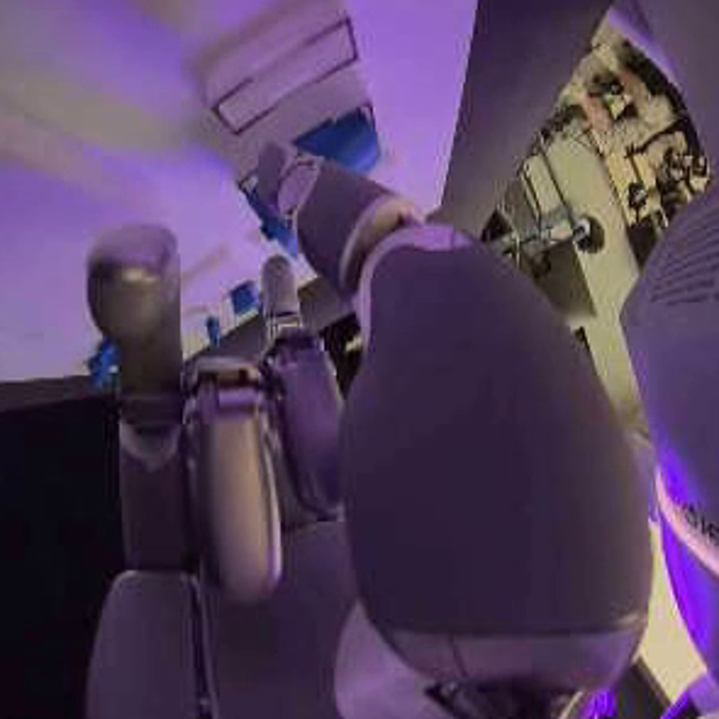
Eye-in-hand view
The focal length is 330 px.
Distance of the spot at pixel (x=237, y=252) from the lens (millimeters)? 223 mm
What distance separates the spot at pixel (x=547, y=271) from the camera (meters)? 1.310 m
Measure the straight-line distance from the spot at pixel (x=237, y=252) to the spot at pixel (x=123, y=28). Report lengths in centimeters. 16.2 cm
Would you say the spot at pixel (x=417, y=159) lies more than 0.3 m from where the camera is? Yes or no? no
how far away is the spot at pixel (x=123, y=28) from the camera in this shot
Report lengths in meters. 0.063 m
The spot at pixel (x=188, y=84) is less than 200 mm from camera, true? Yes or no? yes
